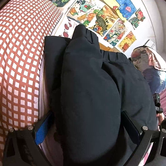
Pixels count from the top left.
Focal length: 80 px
In camera coordinates, pixel [99, 40] has a depth of 861mm.
Pixel [59, 78] appears at a camera distance of 107mm.
A string stretched from pixel [139, 69] to pixel [83, 24] would measure 730mm.
